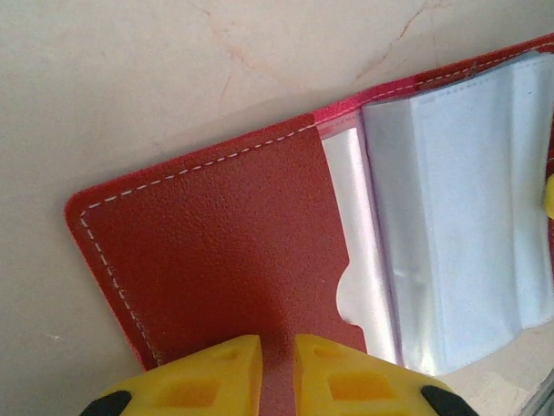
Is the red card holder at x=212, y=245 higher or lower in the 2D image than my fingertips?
higher
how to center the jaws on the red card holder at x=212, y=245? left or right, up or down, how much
left by 15 mm / up by 30 mm
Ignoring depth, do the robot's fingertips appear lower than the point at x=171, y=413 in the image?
no
